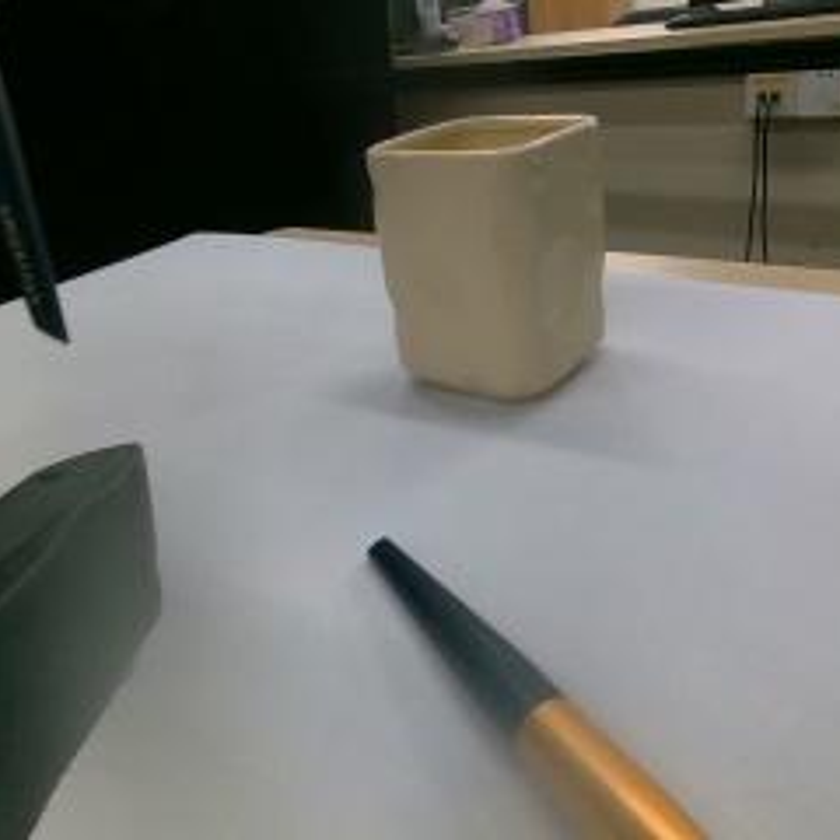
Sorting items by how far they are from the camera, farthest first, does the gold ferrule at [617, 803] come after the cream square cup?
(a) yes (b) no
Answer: a
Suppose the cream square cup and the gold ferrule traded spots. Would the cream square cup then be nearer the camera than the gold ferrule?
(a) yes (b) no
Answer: a
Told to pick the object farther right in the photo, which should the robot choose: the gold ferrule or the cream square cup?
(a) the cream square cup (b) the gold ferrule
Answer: b
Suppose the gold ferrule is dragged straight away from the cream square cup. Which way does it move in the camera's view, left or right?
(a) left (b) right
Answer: b
